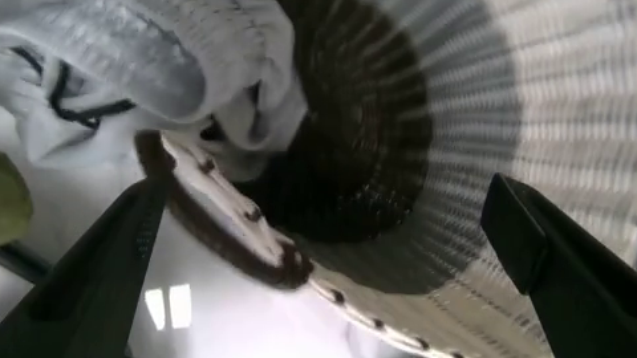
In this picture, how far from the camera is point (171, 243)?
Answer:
66.9 centimeters
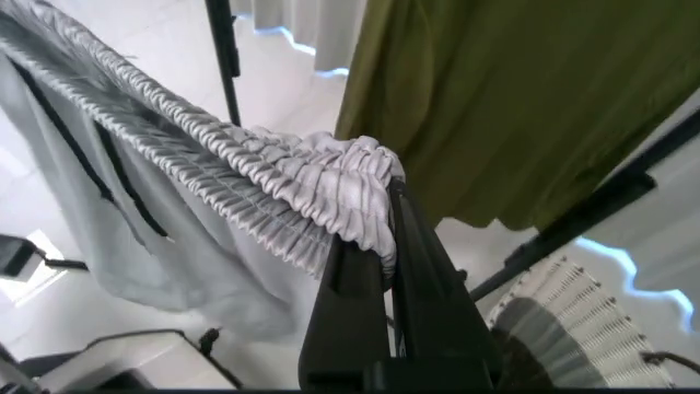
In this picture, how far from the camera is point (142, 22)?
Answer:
157.6 centimeters
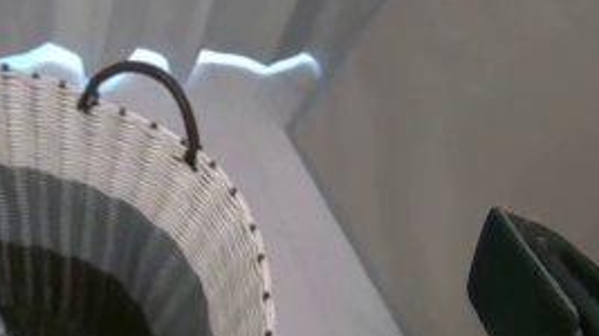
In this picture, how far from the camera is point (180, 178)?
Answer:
80.7 centimeters
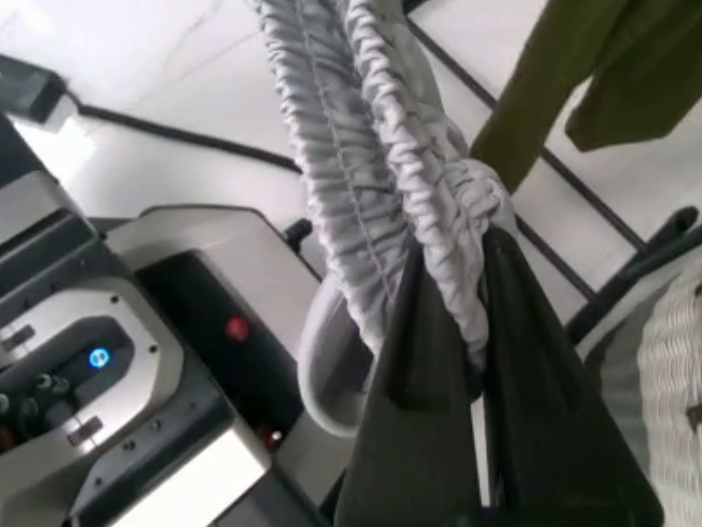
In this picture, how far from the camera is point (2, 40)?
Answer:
120.1 centimeters
